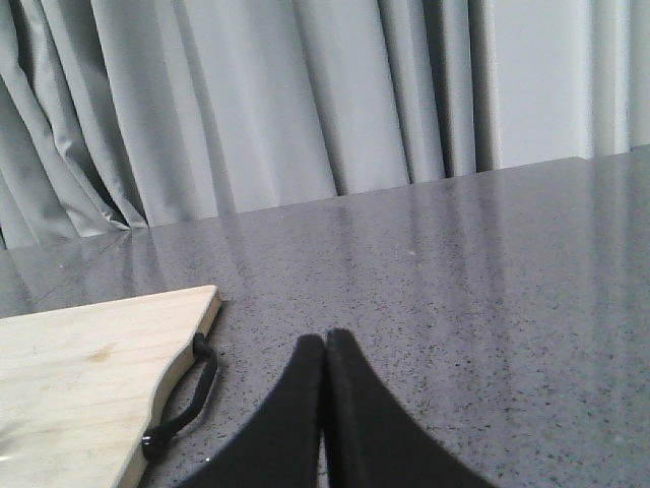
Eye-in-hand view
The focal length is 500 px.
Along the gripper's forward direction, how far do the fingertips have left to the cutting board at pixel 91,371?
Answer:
180 mm.
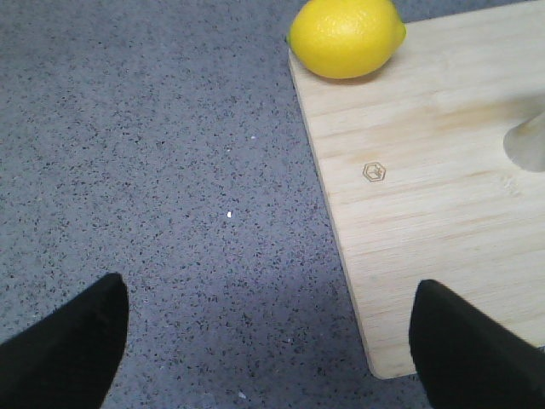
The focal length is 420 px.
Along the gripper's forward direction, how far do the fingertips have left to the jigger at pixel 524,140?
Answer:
205 mm.
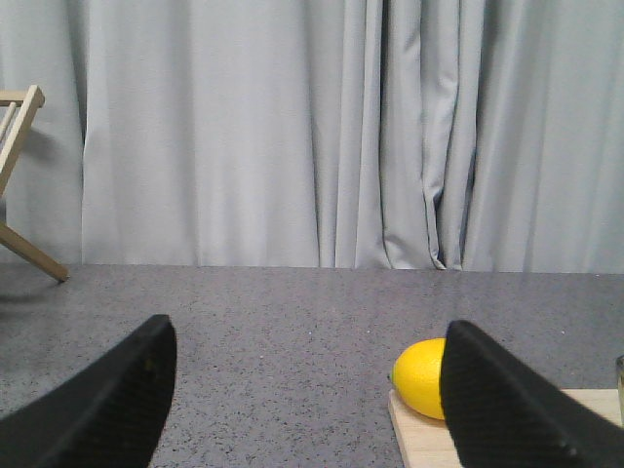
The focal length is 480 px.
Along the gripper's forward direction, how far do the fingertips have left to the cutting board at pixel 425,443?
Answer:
208 mm.
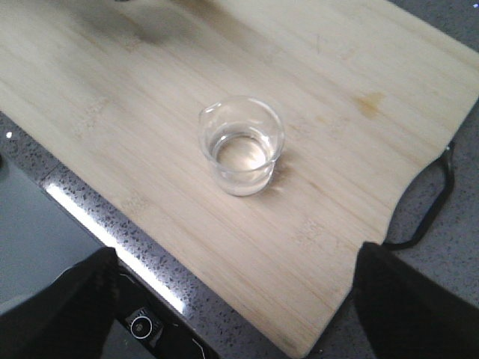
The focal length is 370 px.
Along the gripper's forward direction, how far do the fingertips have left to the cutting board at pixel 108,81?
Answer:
195 mm.
